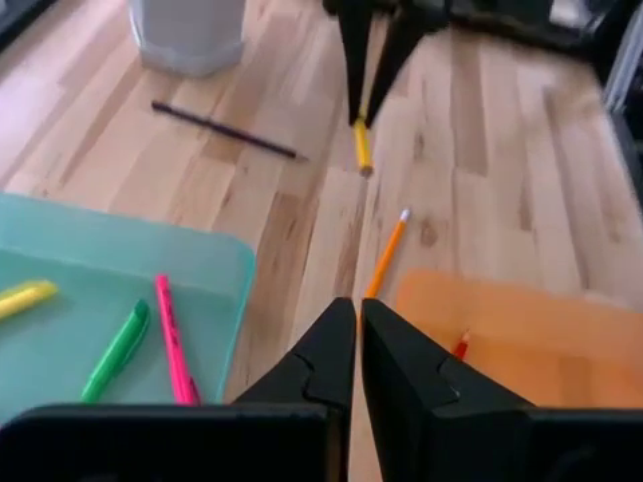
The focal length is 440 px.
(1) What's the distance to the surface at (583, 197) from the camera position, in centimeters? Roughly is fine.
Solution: About 49 centimeters.
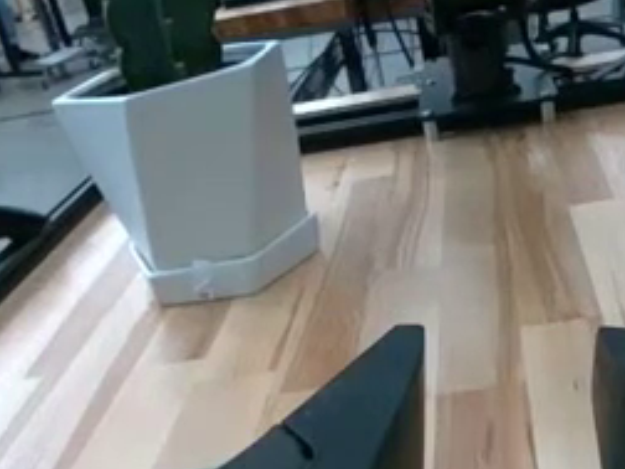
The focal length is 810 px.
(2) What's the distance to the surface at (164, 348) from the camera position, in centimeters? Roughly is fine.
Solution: About 50 centimeters.
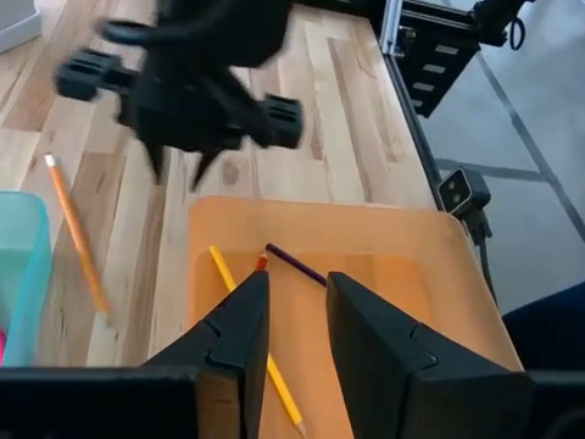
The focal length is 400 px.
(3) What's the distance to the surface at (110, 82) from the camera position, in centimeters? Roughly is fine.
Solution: About 27 centimeters.
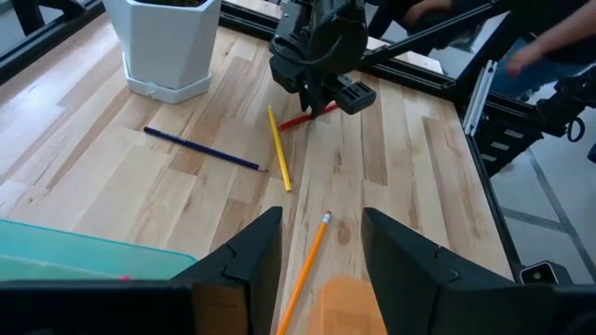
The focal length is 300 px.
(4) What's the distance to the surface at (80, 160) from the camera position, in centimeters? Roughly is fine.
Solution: About 35 centimeters.
